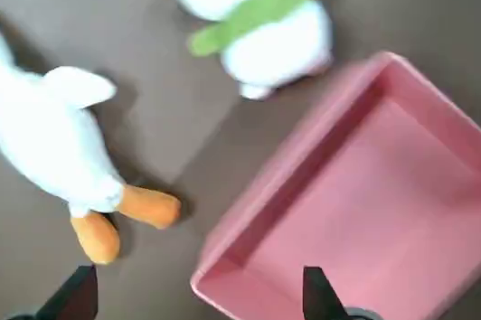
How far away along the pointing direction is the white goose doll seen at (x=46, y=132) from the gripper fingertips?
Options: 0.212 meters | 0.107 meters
0.212 meters
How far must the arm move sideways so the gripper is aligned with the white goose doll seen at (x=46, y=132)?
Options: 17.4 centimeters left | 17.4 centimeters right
17.4 centimeters left
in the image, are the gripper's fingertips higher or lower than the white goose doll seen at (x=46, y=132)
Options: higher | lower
lower
